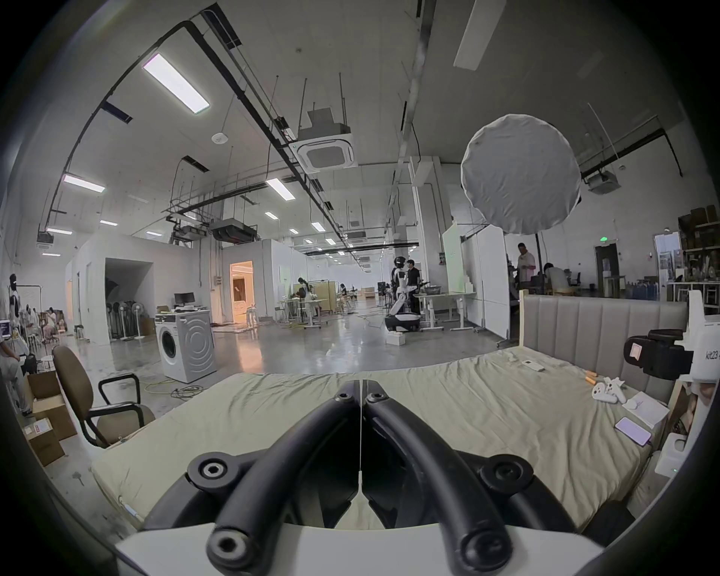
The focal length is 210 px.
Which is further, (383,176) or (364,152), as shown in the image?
(383,176)

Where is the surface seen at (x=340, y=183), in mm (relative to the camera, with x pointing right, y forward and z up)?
(-734, 7342, 3938)

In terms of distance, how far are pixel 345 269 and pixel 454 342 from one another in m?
5.490

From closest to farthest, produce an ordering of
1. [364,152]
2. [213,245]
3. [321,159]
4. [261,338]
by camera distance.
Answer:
1. [321,159]
2. [261,338]
3. [364,152]
4. [213,245]

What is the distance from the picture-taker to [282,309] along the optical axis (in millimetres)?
6901

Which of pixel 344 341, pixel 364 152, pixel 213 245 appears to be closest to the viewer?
pixel 344 341

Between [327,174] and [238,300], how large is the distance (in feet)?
18.360

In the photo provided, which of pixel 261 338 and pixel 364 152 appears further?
pixel 364 152

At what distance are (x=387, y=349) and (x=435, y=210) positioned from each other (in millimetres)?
4712

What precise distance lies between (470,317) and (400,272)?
175.4 cm

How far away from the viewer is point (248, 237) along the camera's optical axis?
681.3 cm

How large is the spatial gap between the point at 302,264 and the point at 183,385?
654.0 centimetres

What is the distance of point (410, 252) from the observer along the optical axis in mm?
7828

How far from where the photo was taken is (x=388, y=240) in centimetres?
808.0

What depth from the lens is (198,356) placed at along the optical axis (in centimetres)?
203.2

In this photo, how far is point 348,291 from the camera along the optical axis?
7734 millimetres

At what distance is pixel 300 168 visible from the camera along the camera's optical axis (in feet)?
14.867

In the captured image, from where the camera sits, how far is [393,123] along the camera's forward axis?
4.446 meters

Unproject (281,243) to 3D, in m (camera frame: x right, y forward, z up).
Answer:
(-2.978, 7.600, 1.698)

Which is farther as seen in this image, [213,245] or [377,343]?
[213,245]

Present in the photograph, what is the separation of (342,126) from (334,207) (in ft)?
19.199

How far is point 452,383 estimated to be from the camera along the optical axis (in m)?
0.902

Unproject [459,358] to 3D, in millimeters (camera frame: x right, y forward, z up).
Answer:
(1224, 2357, -854)
